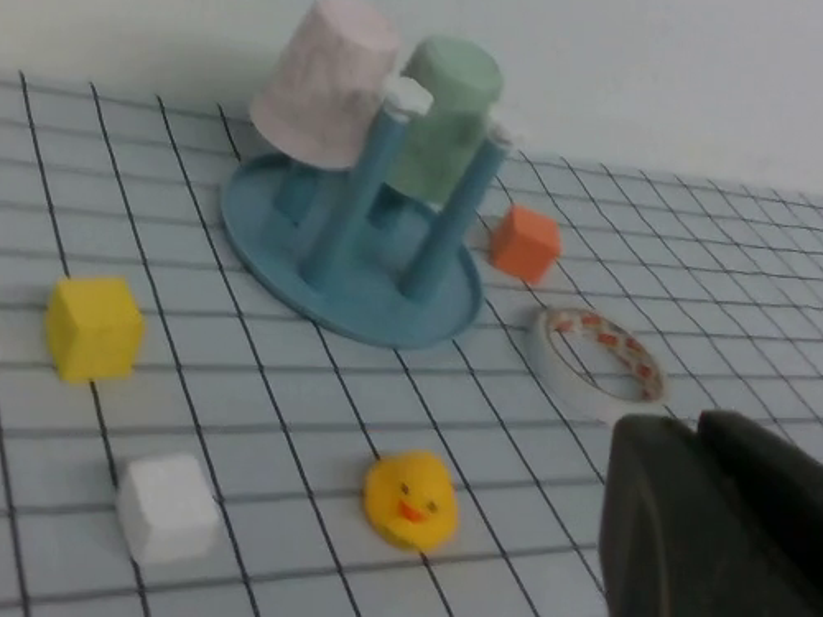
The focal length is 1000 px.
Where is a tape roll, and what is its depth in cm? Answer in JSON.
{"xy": [563, 382], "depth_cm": 65.7}
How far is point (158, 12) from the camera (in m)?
0.74
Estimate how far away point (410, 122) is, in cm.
58.5
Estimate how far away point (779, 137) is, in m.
1.03
